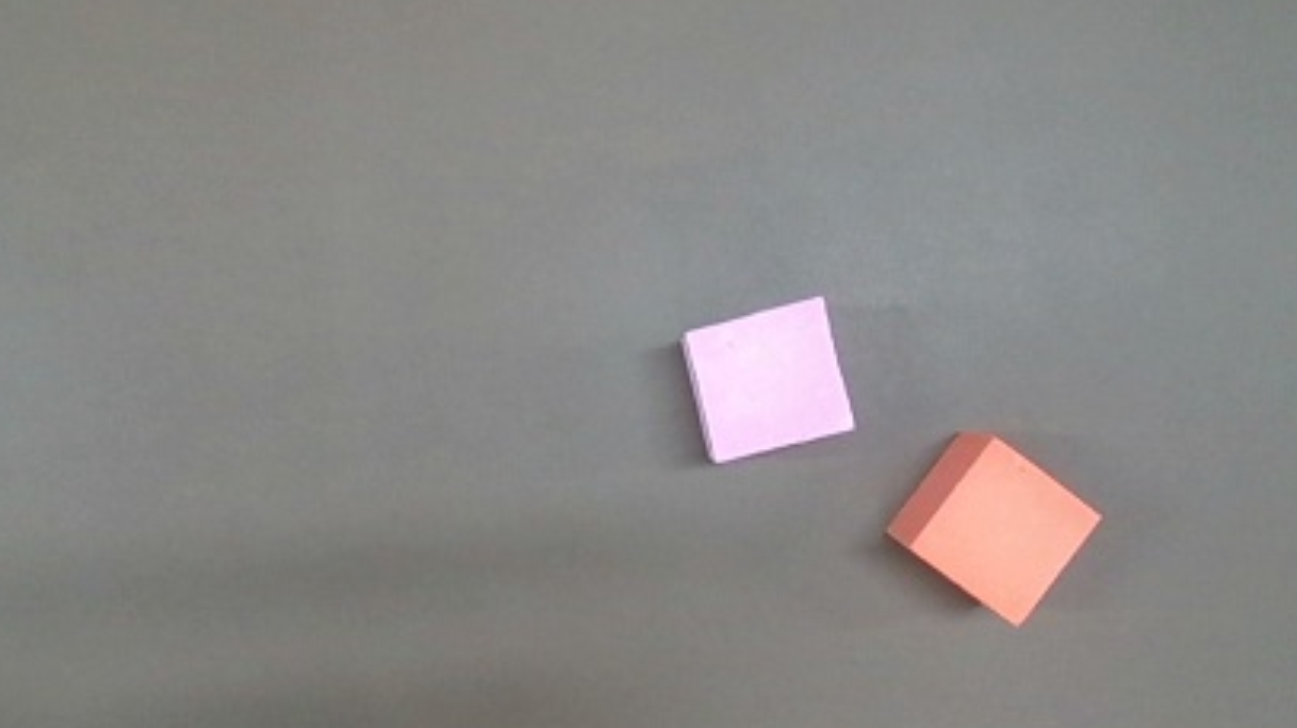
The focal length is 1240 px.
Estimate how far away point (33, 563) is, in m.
0.620
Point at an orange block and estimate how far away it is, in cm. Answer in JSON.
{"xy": [991, 518], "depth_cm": 54.0}
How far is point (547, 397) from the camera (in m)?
0.606
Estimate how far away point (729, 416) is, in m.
0.545
